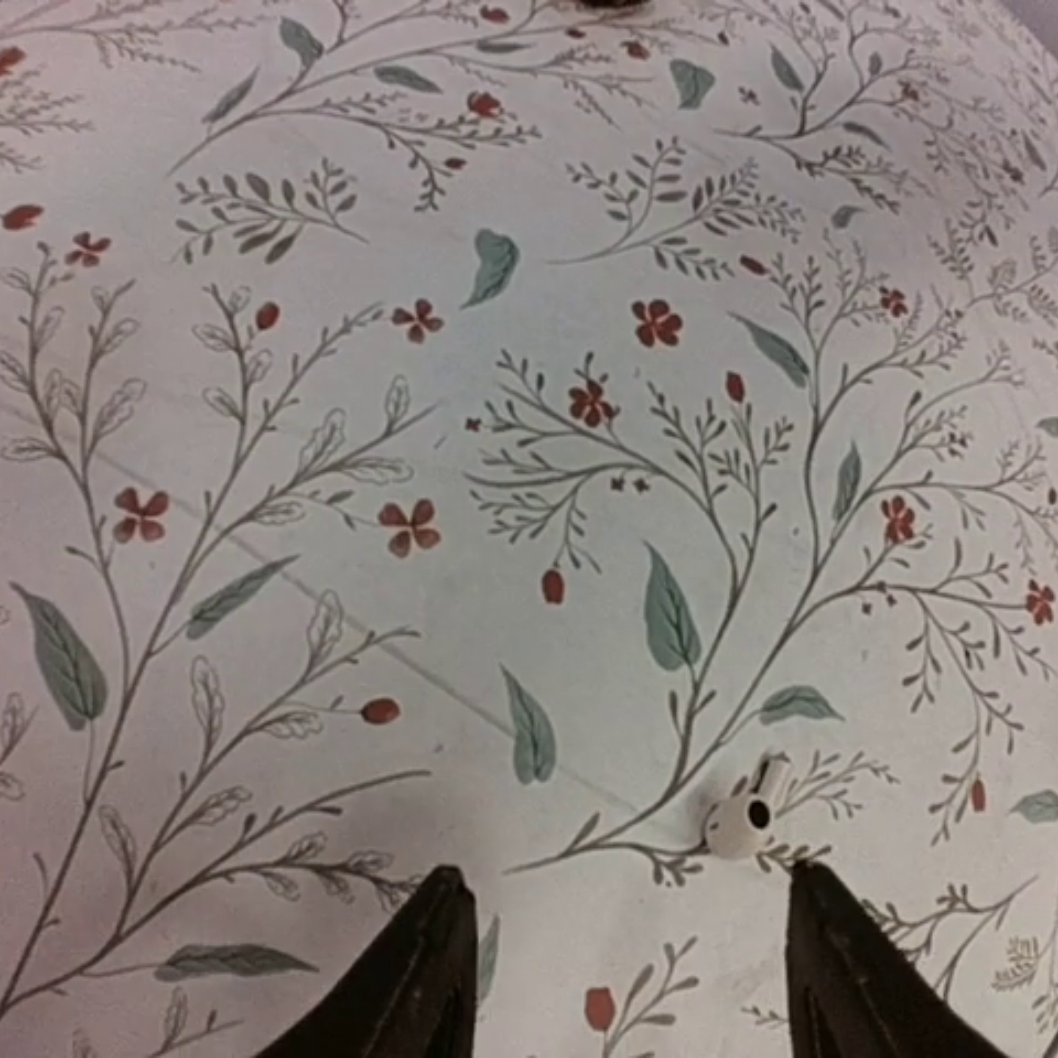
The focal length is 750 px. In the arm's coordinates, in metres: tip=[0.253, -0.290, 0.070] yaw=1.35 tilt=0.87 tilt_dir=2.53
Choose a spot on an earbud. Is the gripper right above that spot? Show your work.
Earbud: pixel (737, 825)
Spot straight below the gripper: (507, 851)
Offset right in the picture ≈ 0.050 m
Offset up in the picture ≈ 0.006 m
Picture right, in the arm's axes = (cos(yaw), sin(yaw)) = (cos(1.35), sin(1.35)) = (0.219, 0.976)
Picture up, in the arm's axes = (-sin(yaw), cos(yaw)) = (-0.976, 0.219)
Move = offset right × picture right + offset up × picture up = 0.050 × (0.219, 0.976) + 0.006 × (-0.976, 0.219) = (0.005, 0.050) m
New position = tip + move = (0.253, -0.290) + (0.005, 0.050) = (0.258, -0.240) m
Distance to move = √(0.005² + 0.050²) = 0.050 m
Lined up (within 0.02 m)? 0.050 ≥ 0.02, so no
